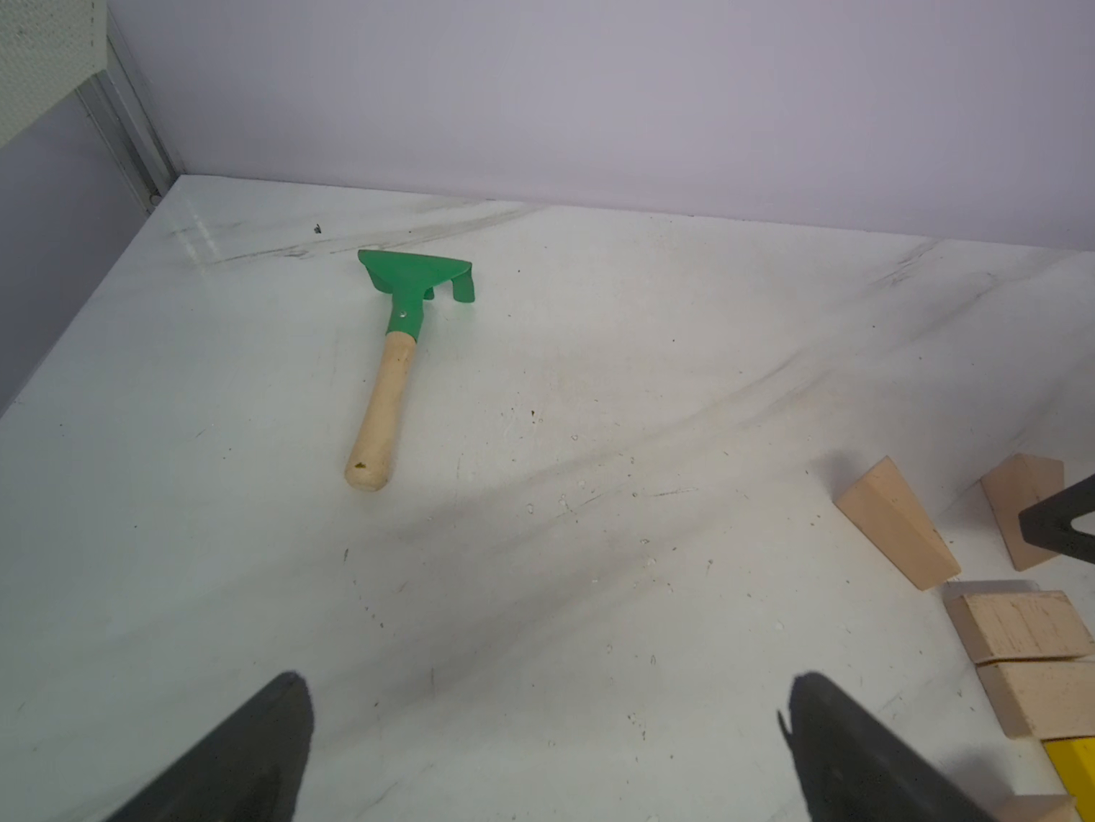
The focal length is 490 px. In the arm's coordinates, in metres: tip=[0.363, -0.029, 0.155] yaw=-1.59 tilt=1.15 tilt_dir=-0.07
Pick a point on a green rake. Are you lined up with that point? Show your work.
Green rake: at (391, 374)
Going straight down, the gripper lands at: (523, 776)
Offset right in the image ≈ -0.082 m
Offset up in the image ≈ 0.174 m
Image right, in the arm's axes = (cos(yaw), sin(yaw)) = (cos(-1.59), sin(-1.59)) = (-0.019, -1.000)
Image up, in the arm's axes = (-sin(yaw), cos(yaw)) = (1.000, -0.019)
Move = offset right × image right + offset up × image up = -0.082 × (-0.019, -1.000) + 0.174 × (1.000, -0.019) = (0.176, 0.079) m
New position = tip + move = (0.363, -0.029) + (0.176, 0.079) = (0.539, 0.050) m
Distance to move = √(0.176² + 0.079²) = 0.193 m
Lined up (within 0.02 m)? 0.193 ≥ 0.02, so no
